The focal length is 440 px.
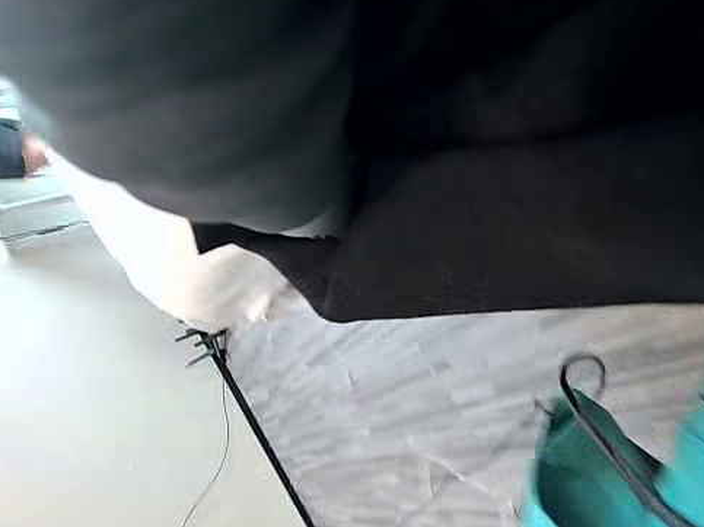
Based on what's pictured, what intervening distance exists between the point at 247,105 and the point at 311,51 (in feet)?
0.042

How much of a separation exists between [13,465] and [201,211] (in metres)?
2.056

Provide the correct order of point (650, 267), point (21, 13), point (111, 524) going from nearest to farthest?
point (21, 13) → point (650, 267) → point (111, 524)

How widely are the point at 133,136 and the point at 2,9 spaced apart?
0.021 m

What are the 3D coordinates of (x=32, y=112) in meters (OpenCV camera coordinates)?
(-0.047, -0.022, 0.069)

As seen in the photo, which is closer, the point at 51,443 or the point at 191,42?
the point at 191,42

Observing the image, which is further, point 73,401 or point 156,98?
point 73,401

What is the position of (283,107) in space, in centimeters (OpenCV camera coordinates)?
(-1.1, -2.5, 7.3)

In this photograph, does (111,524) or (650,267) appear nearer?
(650,267)

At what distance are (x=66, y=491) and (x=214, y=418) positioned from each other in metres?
0.571

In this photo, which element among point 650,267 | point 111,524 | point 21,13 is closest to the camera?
point 21,13

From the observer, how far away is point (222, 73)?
0.215 ft

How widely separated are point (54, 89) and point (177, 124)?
0.052 ft

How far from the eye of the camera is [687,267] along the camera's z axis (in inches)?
3.09

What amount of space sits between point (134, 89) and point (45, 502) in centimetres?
204.5

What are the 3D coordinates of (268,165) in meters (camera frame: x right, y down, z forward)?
(-0.015, -0.018, 0.080)

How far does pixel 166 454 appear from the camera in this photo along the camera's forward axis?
1.855m

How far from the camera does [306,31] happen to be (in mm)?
66

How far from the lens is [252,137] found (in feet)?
0.246

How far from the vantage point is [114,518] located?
1666 millimetres

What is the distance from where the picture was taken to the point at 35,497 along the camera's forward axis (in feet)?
5.254

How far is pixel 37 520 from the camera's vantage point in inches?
61.78

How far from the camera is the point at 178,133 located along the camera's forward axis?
2.79 inches
